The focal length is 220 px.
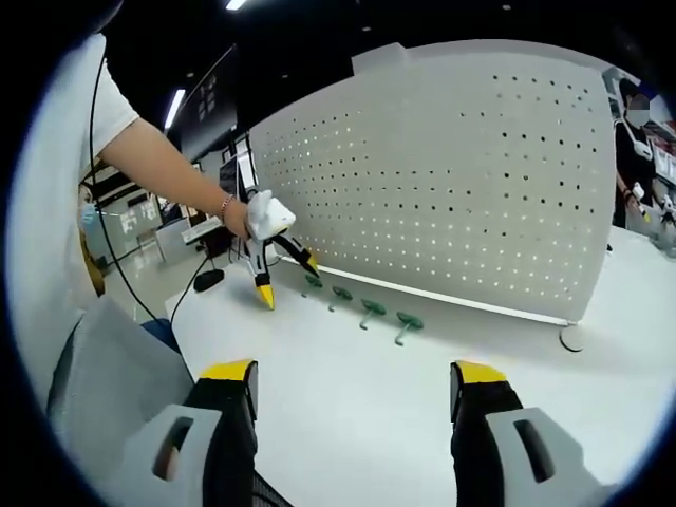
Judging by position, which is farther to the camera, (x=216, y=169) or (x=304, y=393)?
(x=216, y=169)

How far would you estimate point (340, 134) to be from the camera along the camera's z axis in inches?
13.03

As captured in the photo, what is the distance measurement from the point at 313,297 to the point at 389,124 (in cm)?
32.5

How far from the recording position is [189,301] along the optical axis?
1.497 ft

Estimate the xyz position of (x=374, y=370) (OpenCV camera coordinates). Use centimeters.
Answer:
(3.0, 13.4, 24.7)

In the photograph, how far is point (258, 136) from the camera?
459mm

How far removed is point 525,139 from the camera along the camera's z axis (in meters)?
0.174

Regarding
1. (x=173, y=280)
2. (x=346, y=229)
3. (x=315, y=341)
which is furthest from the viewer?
(x=173, y=280)

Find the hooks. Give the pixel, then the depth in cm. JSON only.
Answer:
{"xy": [372, 310], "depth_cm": 35.1}

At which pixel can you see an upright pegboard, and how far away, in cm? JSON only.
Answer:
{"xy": [453, 180], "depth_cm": 25.9}

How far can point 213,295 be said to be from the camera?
47.1 centimetres

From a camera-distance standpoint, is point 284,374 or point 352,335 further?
point 352,335

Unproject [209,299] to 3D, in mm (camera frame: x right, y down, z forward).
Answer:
(-335, 95, 453)

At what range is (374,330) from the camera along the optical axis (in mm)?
314

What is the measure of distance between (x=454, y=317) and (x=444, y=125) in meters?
0.273

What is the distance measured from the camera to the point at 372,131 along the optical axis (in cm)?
29.6

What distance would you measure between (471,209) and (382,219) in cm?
14.4

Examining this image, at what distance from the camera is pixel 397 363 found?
25.0 centimetres

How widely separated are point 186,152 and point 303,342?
3.594 ft
